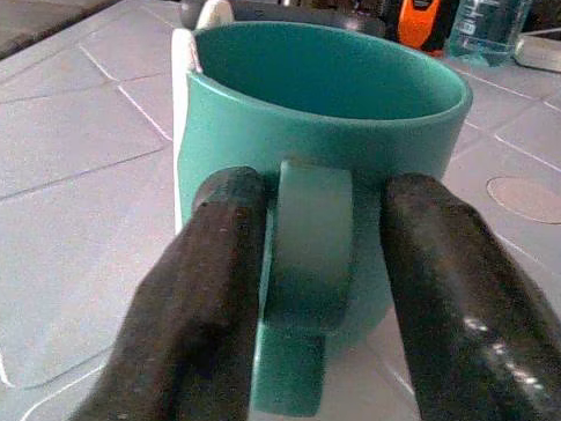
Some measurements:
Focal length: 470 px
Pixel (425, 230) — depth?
Approx. 7.5 cm

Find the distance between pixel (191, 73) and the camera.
Approx. 11.0 cm

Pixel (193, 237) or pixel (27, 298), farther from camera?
Pixel (27, 298)

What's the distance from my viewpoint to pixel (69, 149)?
Approx. 24.2 cm

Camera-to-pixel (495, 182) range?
Approx. 27.1 cm

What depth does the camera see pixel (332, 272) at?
Approx. 8.4 cm

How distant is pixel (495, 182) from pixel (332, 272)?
Approx. 22.1 cm

